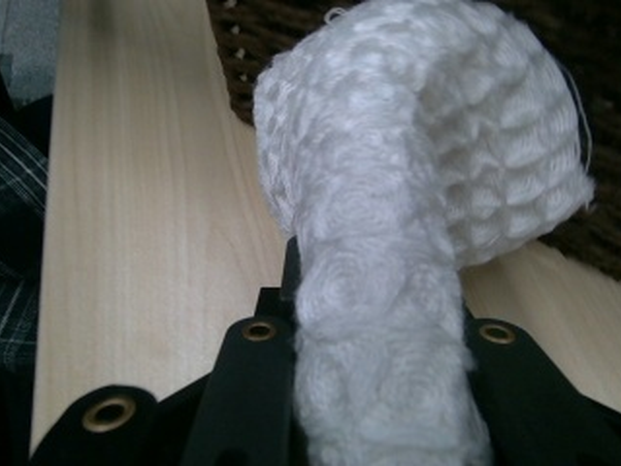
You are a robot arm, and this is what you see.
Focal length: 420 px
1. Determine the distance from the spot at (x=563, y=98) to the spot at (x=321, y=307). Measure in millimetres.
about 75 mm
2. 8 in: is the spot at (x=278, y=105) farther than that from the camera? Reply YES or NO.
NO
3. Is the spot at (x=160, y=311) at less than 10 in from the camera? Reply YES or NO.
YES
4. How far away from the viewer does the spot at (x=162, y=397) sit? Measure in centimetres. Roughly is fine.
about 14 cm
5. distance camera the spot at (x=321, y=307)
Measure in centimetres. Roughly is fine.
about 7 cm
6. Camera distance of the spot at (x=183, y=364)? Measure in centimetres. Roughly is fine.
about 15 cm
